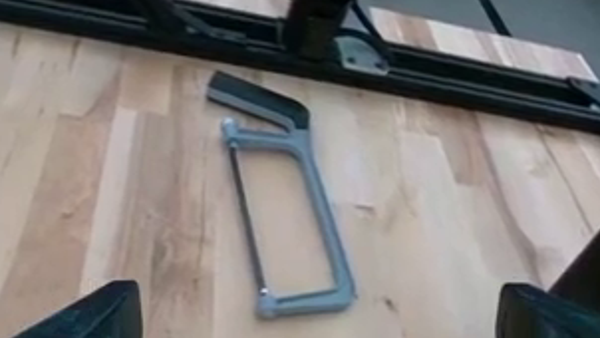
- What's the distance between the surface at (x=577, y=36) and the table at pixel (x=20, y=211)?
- Approximately 3.195 m
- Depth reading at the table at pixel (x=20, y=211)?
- Approximately 0.434 m
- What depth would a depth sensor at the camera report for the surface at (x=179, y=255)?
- Approximately 0.446 m
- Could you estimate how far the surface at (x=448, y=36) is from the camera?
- Approximately 0.817 m
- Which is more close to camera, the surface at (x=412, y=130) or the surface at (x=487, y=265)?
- The surface at (x=487, y=265)
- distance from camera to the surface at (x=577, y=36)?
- Approximately 3.171 m
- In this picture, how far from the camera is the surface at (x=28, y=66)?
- Approximately 0.551 m
